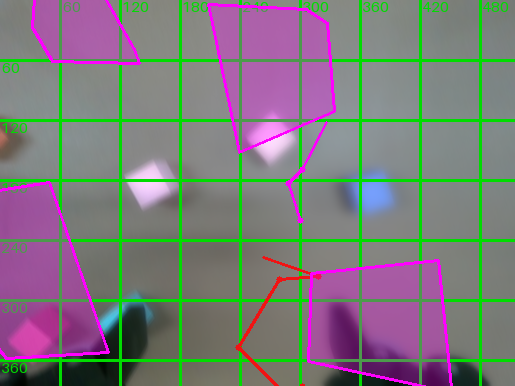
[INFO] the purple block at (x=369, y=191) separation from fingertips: 16 in
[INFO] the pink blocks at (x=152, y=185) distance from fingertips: 16 in
